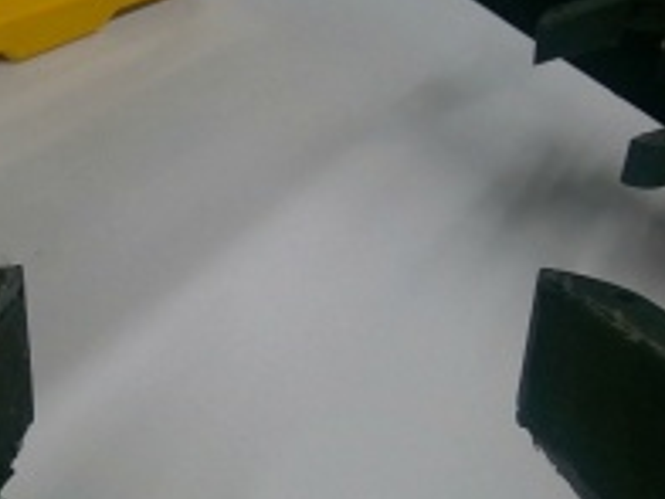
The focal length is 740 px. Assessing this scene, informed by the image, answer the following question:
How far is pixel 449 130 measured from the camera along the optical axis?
0.40 metres

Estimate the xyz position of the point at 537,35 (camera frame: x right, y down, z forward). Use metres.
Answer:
(0.088, -0.093, 0.342)

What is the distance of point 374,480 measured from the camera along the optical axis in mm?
230

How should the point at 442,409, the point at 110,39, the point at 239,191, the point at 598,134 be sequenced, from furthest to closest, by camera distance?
the point at 598,134, the point at 110,39, the point at 239,191, the point at 442,409

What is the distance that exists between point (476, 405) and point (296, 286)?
0.08m

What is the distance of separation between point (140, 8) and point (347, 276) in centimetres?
16.9

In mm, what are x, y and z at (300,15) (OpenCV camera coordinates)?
(-19, -129, 409)

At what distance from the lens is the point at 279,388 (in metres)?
0.23

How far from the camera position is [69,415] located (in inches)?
7.63

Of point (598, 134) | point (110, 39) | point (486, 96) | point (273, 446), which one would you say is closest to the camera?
point (273, 446)

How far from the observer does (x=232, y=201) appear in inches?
11.11

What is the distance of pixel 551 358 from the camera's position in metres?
0.10

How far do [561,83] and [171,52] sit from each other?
0.28 meters

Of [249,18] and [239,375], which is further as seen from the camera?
[249,18]

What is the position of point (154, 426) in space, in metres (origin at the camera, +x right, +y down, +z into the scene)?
(-0.051, 0.051, 0.205)

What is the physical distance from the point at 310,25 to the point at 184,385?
250mm

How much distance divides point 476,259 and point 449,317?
4.3cm

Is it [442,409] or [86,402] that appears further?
[442,409]

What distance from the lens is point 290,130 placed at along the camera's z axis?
13.04 inches

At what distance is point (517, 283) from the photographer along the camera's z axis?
13.09 inches

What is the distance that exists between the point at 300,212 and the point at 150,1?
14.1cm

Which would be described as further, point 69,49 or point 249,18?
point 249,18

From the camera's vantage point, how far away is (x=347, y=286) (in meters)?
0.28
